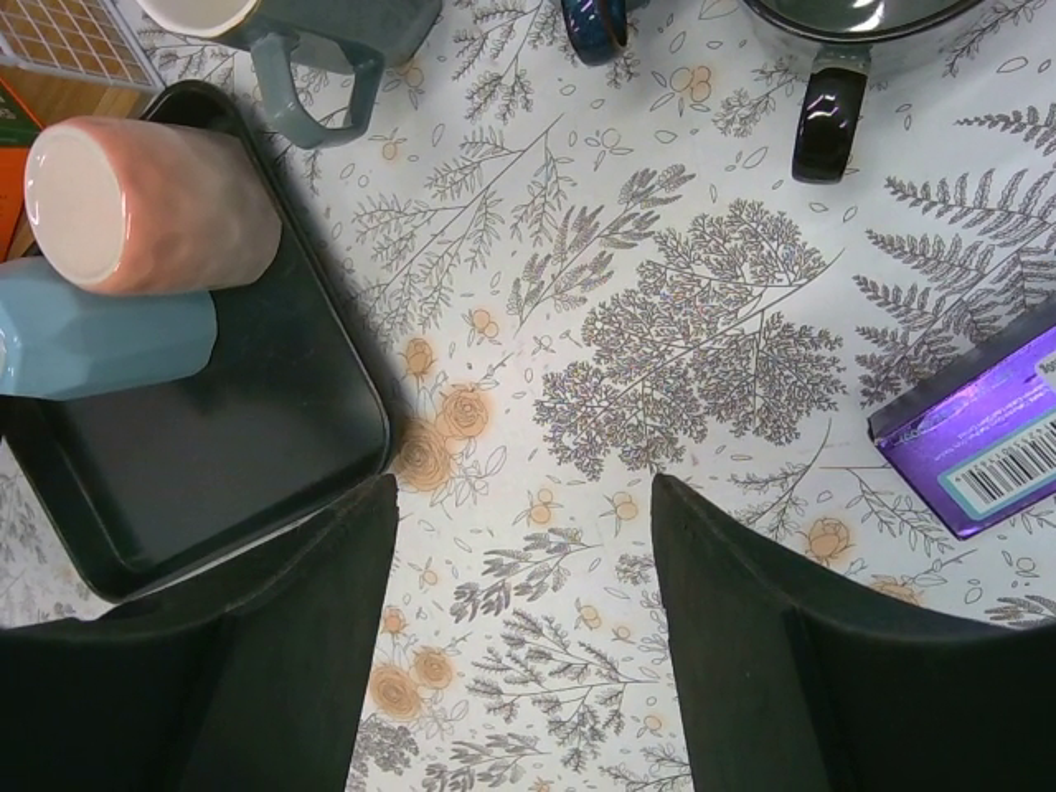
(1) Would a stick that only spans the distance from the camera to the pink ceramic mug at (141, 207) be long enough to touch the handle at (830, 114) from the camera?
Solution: yes
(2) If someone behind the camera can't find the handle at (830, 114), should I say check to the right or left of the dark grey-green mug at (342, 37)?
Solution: right
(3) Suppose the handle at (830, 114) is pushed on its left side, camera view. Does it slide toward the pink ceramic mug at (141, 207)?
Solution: no
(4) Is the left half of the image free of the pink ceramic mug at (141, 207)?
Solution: no
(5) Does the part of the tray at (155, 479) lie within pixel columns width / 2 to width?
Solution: no
